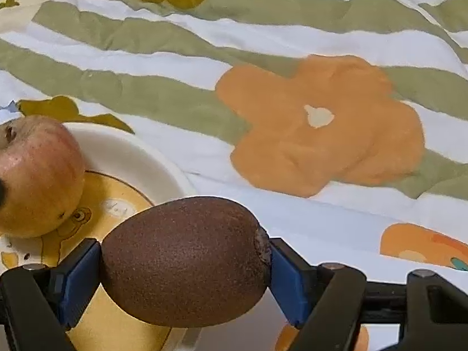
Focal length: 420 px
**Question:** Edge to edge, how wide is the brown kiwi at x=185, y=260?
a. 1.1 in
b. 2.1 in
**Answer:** b

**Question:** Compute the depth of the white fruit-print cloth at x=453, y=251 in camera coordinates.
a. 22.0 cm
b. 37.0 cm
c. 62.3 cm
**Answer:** a

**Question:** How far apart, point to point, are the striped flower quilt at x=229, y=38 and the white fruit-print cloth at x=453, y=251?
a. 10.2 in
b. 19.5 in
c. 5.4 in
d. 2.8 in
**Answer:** b

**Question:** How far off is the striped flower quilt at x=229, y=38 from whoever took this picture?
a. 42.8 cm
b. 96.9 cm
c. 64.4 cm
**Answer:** c

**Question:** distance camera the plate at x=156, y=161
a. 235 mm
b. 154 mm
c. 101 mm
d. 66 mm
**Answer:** a

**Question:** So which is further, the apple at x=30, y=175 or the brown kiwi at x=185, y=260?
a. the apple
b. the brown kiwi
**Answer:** a

